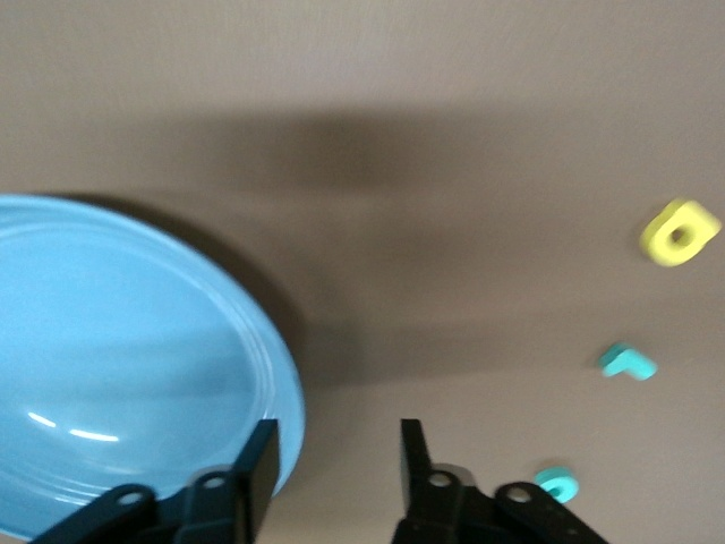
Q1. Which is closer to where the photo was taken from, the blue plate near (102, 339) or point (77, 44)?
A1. Looks like point (77, 44).

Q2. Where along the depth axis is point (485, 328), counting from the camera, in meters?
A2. About 0.215 m from the camera.

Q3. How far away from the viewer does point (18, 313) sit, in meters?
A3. 0.197 m.

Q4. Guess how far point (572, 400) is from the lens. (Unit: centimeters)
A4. It's roughly 23.9 cm from the lens.

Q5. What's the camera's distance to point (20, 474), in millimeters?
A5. Looks like 232 mm.

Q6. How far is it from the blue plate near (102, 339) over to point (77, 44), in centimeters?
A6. I get 12.5 cm.

